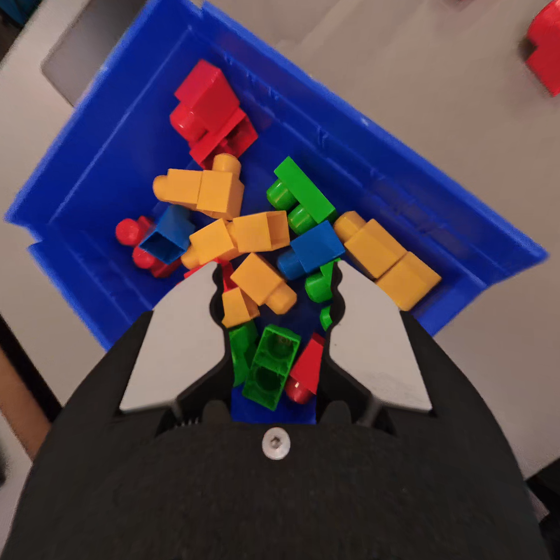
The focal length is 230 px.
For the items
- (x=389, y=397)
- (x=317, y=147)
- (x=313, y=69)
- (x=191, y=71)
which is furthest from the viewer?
(x=313, y=69)

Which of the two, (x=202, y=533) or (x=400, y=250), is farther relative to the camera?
(x=400, y=250)

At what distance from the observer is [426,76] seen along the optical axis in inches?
8.42

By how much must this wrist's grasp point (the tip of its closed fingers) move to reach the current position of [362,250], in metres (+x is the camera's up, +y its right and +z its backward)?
(0.014, 0.067, -0.047)

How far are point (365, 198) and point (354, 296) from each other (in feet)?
0.377

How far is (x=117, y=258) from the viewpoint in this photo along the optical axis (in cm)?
23.0

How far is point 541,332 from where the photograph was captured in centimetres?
19.2

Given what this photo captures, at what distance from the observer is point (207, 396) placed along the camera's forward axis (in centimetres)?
6.8

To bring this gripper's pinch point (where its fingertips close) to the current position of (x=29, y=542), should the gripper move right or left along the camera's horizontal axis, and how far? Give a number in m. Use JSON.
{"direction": "left", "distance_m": 0.042}

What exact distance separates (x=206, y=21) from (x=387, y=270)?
219 millimetres

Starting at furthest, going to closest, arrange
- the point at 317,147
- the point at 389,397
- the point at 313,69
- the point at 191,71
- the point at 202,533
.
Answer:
the point at 313,69 → the point at 191,71 → the point at 317,147 → the point at 389,397 → the point at 202,533

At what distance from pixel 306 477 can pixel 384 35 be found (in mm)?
336

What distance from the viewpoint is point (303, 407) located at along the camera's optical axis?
211 millimetres

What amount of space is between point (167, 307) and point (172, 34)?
0.214 metres

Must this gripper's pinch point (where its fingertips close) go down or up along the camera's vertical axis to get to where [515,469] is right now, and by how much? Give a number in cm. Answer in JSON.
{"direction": "down", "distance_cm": 4.9}

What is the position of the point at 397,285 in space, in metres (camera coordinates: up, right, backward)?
(-0.004, 0.092, -0.184)

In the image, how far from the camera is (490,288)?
200 mm

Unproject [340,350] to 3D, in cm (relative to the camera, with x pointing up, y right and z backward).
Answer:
(-2.2, 1.9, -7.4)

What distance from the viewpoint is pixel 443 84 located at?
8.30 inches

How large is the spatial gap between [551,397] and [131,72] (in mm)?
414

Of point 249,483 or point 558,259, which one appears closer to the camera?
point 249,483

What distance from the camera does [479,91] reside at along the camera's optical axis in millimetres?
204

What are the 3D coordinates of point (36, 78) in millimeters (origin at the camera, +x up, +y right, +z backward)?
(273, -329, -318)

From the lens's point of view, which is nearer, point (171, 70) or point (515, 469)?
point (515, 469)

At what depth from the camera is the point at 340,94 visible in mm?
230

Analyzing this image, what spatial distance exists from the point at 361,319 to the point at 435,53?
0.277m

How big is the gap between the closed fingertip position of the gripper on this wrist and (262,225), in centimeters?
6.1
